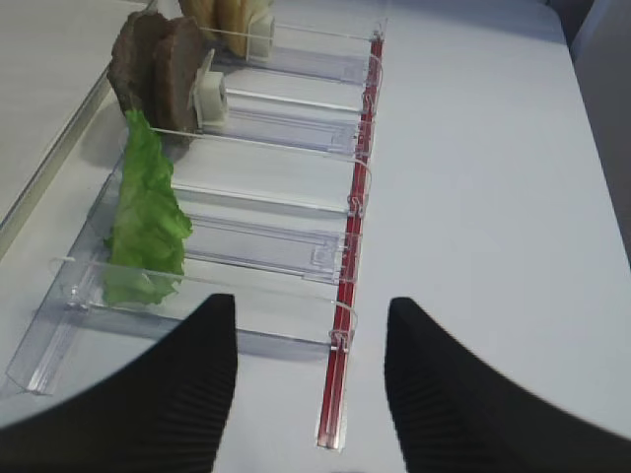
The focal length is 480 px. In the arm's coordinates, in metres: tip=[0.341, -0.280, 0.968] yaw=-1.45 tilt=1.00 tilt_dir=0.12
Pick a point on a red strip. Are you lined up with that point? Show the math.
Red strip: pixel (338, 357)
Going straight down, the gripper lands at: (311, 453)
Offset right in the image: about 0.016 m
Offset up in the image: about 0.055 m
Image right, in the arm's axes = (cos(yaw), sin(yaw)) = (cos(-1.45), sin(-1.45)) = (0.121, -0.993)
Image up, in the arm's axes = (-sin(yaw), cos(yaw)) = (0.993, 0.121)
Move = offset right * image right + offset up * image up = 0.016 * (0.121, -0.993) + 0.055 * (0.993, 0.121) = (0.057, -0.009) m
Target = tip + move = (0.341, -0.280) + (0.057, -0.009) = (0.398, -0.289) m
Distance to move = sqrt(0.057^2 + (-0.009)^2) = 0.058 m
Lined up (within 0.02 m)? 0.058 >= 0.02, so no
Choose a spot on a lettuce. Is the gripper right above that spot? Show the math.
Lettuce: pixel (152, 229)
Going straight down, the gripper lands at: (311, 453)
Offset right in the image: about -0.090 m
Offset up in the image: about 0.102 m
Image right, in the arm's axes = (cos(yaw), sin(yaw)) = (cos(-1.45), sin(-1.45)) = (0.121, -0.993)
Image up, in the arm's axes = (-sin(yaw), cos(yaw)) = (0.993, 0.121)
Move = offset right * image right + offset up * image up = -0.090 * (0.121, -0.993) + 0.102 * (0.993, 0.121) = (0.090, 0.102) m
Target = tip + move = (0.341, -0.280) + (0.090, 0.102) = (0.431, -0.178) m
Distance to move = sqrt(0.090^2 + 0.102^2) = 0.136 m
Lined up (within 0.02 m)? 0.136 >= 0.02, so no
